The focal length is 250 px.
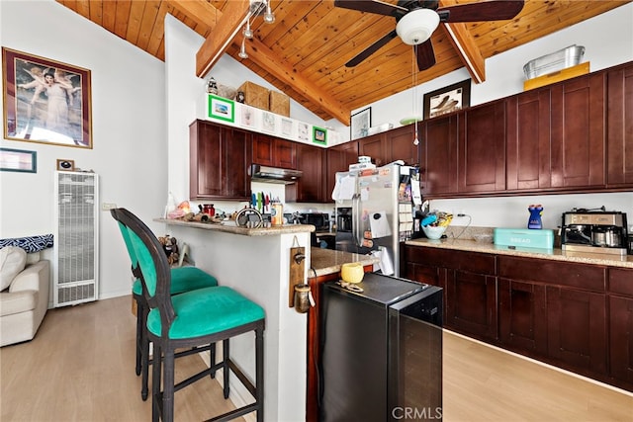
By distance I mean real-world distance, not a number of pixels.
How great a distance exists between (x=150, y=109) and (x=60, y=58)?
1044 millimetres

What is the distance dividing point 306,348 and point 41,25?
15.8 ft

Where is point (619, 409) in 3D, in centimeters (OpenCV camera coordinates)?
(183, 120, 151)

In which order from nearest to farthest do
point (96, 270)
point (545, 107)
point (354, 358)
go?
1. point (354, 358)
2. point (545, 107)
3. point (96, 270)

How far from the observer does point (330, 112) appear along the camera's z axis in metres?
4.20

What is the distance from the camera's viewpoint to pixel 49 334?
2.39 meters

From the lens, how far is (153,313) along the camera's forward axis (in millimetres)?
1132

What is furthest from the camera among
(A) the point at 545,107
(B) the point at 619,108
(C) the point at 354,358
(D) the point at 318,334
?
(A) the point at 545,107

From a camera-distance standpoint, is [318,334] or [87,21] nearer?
[318,334]

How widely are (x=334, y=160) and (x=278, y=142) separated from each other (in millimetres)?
998

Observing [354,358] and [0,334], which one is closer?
[354,358]

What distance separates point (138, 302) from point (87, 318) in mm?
1868

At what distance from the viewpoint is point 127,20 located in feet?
10.6

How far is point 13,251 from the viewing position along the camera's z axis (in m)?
2.45

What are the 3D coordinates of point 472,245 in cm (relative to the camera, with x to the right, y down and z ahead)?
(148, 33, 237)

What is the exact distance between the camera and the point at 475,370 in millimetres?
1884

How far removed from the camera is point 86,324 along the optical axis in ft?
8.59

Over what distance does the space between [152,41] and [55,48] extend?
3.65 ft

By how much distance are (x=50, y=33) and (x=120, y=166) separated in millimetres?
1745

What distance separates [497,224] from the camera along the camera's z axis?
268 cm

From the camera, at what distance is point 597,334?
172cm

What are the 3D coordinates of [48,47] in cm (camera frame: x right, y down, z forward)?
(-335, -205, 312)
